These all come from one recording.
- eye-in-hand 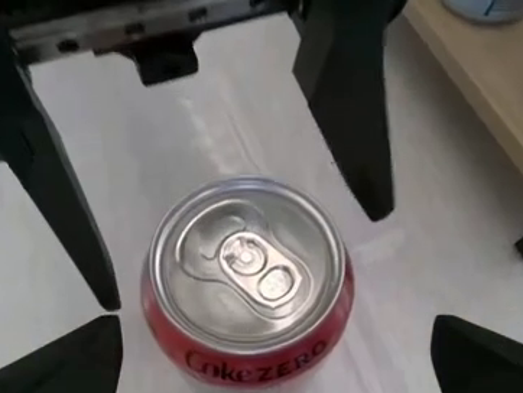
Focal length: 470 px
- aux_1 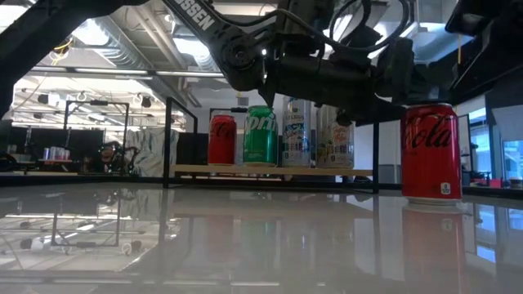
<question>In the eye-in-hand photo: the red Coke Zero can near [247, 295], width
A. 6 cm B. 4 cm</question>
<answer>A. 6 cm</answer>
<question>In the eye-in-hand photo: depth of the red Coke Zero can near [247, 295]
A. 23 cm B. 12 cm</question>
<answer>B. 12 cm</answer>
